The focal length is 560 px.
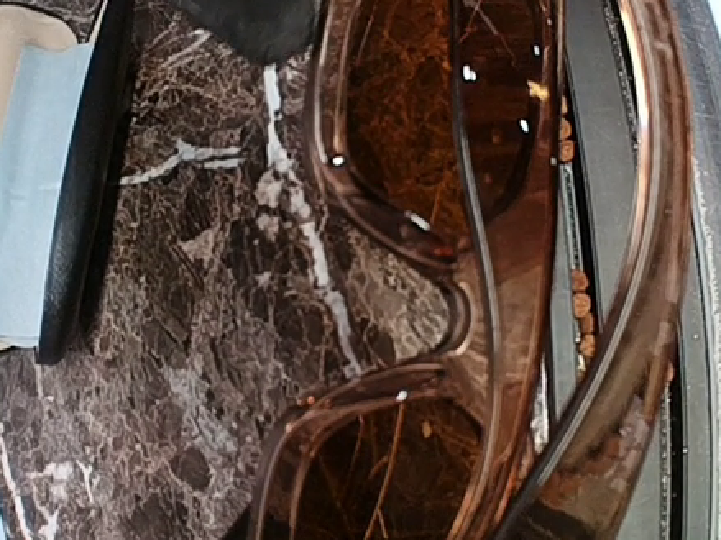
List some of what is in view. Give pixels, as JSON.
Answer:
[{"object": "thin brownish-framed sunglasses", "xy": [452, 207]}]

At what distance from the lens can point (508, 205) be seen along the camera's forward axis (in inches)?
3.40

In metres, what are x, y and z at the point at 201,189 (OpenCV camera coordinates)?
(-0.063, -0.031, 0.215)

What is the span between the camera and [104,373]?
0.21m

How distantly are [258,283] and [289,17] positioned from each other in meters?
0.12

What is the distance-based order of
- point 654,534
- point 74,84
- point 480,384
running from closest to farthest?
point 480,384
point 654,534
point 74,84

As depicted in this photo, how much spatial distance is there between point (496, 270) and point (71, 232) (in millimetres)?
145

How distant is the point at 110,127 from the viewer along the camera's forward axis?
0.18 metres

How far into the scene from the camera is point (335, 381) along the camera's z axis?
0.19 metres

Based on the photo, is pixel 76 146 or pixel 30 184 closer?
pixel 76 146

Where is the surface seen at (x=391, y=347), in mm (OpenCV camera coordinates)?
(11, 26, 192)

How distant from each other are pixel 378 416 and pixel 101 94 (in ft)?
0.53

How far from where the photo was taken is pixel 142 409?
0.672 feet

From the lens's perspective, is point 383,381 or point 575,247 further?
point 575,247

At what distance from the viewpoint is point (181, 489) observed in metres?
0.20

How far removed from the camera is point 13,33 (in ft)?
0.70

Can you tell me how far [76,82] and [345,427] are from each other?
0.725 ft

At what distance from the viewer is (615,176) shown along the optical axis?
18.8cm
